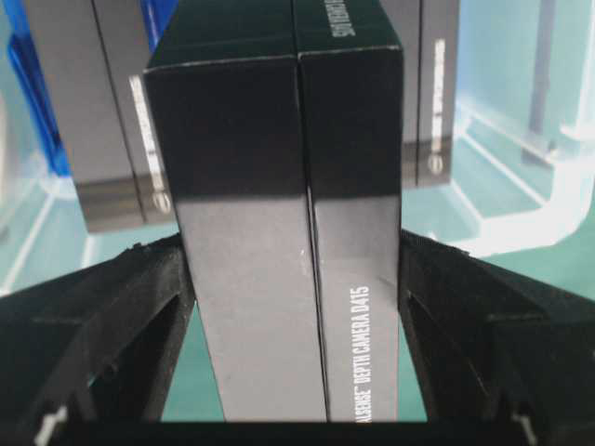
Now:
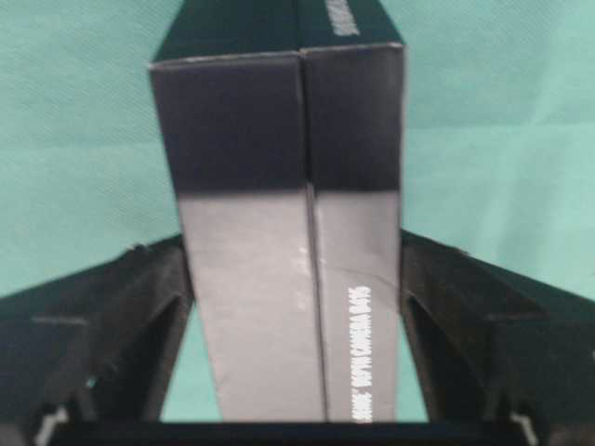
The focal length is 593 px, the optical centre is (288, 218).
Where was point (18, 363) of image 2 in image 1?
on the gripper
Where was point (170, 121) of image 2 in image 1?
moved
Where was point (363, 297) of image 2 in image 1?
moved
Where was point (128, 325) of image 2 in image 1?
on the gripper
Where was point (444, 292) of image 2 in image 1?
on the gripper
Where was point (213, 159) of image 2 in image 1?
moved
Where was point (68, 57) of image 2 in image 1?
hidden
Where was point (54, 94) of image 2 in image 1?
hidden
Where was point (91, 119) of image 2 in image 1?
hidden
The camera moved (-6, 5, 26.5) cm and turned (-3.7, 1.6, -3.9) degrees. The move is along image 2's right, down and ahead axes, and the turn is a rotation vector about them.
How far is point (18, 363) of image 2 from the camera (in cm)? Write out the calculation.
Match in image 1: it moves with the camera, so can't triangulate
Depth ≈ 8.9 cm
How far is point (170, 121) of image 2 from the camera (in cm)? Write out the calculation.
Match in image 1: it moved, so can't triangulate
Depth ≈ 10.9 cm
